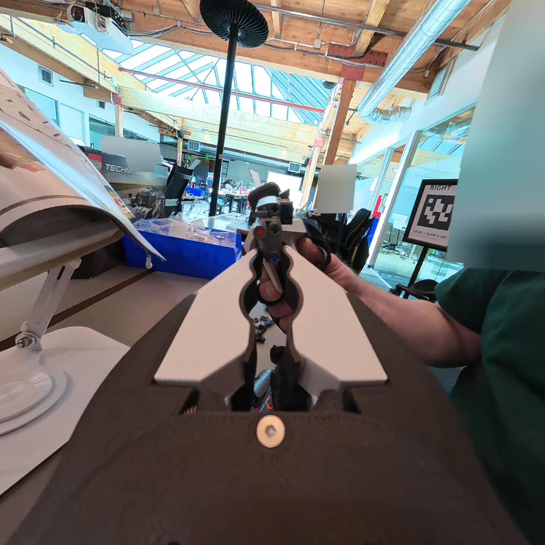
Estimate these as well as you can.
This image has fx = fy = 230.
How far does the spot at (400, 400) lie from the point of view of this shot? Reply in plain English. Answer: Around 2.3 inches.
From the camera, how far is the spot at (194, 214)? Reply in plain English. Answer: Approximately 155.8 inches.
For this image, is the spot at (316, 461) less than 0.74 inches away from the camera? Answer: no
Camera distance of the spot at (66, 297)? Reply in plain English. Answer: 16.3 inches or so.
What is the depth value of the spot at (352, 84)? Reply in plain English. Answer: It's roughly 140.9 inches from the lens.
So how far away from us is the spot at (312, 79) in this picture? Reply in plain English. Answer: About 181.9 inches.
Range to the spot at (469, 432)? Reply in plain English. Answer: 10.8 inches, roughly.
